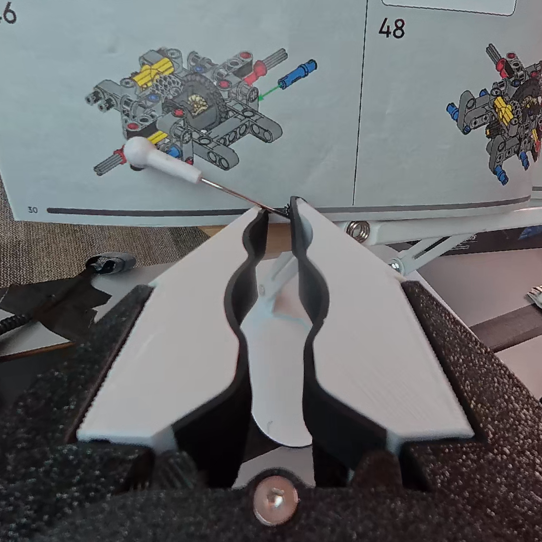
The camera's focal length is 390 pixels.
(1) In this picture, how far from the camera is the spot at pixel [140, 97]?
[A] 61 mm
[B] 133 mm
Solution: [B] 133 mm
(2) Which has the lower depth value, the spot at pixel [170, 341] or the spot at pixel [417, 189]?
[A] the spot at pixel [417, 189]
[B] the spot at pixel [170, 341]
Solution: [B] the spot at pixel [170, 341]
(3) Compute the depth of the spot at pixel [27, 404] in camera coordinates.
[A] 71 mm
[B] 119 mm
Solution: [A] 71 mm
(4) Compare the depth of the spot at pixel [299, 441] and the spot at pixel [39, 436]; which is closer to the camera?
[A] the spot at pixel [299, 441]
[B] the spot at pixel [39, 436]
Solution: [B] the spot at pixel [39, 436]
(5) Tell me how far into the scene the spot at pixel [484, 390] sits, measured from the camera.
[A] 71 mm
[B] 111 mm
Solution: [A] 71 mm
